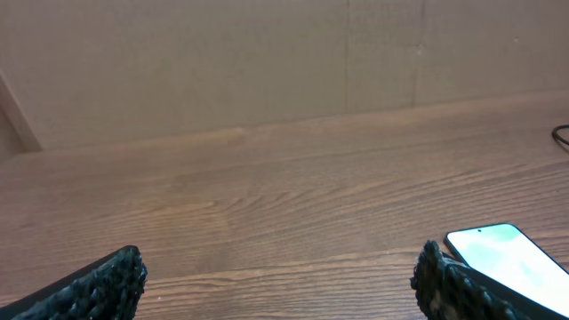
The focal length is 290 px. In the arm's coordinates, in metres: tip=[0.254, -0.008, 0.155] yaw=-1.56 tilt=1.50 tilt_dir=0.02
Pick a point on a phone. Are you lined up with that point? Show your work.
Phone: at (496, 250)
Spot straight below the gripper: below the image
Error right in the image ≈ 0.191 m
Error up in the image ≈ 0.131 m
Image right, in the arm's axes = (cos(yaw), sin(yaw)) = (cos(-1.56), sin(-1.56)) = (0.011, -1.000)
Image up, in the arm's axes = (-sin(yaw), cos(yaw)) = (1.000, 0.011)
Move = error right × image right + error up × image up = 0.191 × (0.011, -1.000) + 0.131 × (1.000, 0.011) = (0.133, -0.190) m
Target = tip + move = (0.254, -0.008) + (0.133, -0.190) = (0.387, -0.198) m
Length of the move = √(0.133² + (-0.190)²) = 0.232 m
Lined up (within 0.02 m)? 0.232 ≥ 0.02, so no
